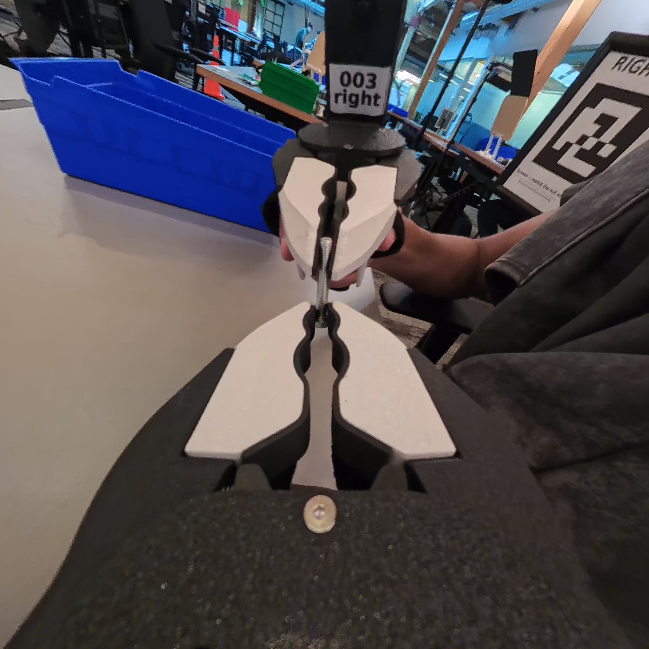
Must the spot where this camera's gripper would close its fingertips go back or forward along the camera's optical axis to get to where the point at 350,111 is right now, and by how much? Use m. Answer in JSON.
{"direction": "forward", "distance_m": 0.053}

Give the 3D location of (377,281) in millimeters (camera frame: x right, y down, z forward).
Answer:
(359, -297, 1860)

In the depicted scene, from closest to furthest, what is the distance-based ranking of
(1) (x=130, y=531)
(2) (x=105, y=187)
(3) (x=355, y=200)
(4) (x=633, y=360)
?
(1) (x=130, y=531)
(3) (x=355, y=200)
(4) (x=633, y=360)
(2) (x=105, y=187)

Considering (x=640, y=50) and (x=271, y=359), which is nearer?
(x=271, y=359)

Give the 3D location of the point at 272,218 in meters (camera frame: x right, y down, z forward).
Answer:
(-0.037, -0.075, 0.193)

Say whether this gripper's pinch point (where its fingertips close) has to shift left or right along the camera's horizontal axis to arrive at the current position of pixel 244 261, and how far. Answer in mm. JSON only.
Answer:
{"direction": "left", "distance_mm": 99}

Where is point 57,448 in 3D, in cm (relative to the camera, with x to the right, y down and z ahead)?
(-15.1, 7.0, 15.3)

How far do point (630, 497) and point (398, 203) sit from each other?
0.240 meters

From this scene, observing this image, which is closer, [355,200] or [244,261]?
[355,200]

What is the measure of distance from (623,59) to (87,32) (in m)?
3.913

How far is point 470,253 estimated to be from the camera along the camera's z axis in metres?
0.400

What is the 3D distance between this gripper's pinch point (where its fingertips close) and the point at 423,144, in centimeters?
417.3

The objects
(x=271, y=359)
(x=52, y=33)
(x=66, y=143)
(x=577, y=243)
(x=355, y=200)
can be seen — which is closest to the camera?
(x=271, y=359)

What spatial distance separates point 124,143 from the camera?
0.312m

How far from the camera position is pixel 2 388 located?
164 millimetres

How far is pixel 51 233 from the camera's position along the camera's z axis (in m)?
0.263

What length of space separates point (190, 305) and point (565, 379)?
0.324 metres

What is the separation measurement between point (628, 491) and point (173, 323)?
0.355m

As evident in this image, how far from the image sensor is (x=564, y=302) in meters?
0.267

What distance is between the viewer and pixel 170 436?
6.6cm

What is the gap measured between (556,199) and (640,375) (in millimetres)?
590

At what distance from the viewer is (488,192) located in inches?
114.17

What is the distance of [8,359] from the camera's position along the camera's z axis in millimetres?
176

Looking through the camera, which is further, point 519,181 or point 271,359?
point 519,181

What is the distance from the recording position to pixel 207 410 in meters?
0.072

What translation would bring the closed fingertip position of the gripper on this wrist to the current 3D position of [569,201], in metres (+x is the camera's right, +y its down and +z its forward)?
(0.261, -0.121, 0.146)

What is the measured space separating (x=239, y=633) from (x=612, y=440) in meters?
0.274
